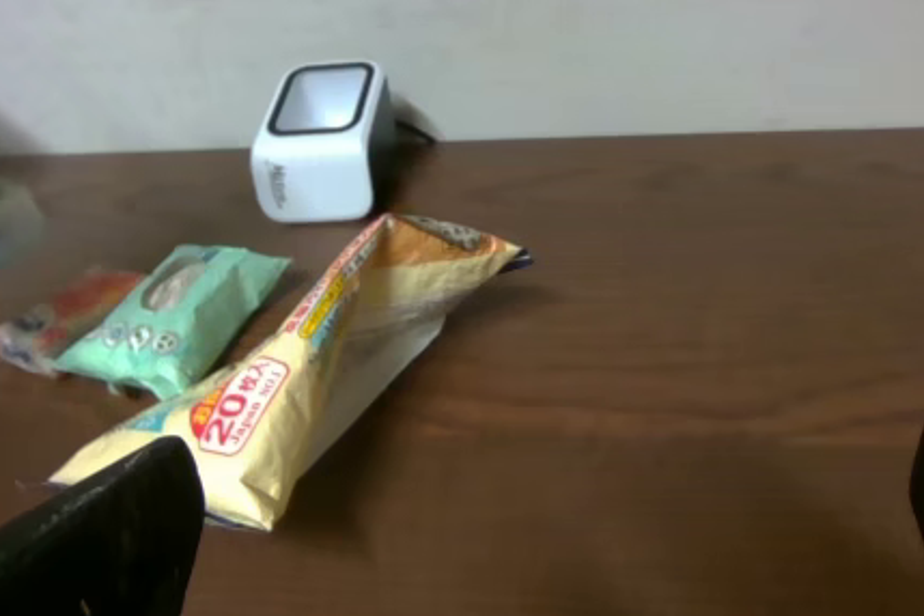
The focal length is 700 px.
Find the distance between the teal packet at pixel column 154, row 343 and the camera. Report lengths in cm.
35.7
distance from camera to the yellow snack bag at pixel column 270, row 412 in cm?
24.8
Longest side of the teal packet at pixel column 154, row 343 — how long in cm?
10.1
